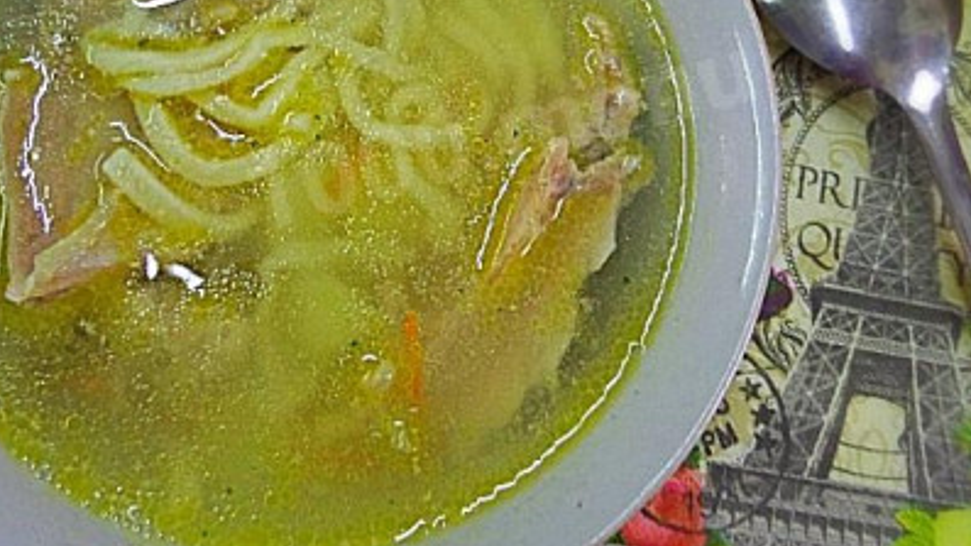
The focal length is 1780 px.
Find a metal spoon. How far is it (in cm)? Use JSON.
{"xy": [906, 55], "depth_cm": 36.8}
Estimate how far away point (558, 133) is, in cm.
33.8
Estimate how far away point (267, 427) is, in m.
0.32
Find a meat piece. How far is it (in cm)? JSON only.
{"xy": [524, 302], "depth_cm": 33.0}
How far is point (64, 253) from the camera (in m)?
0.31
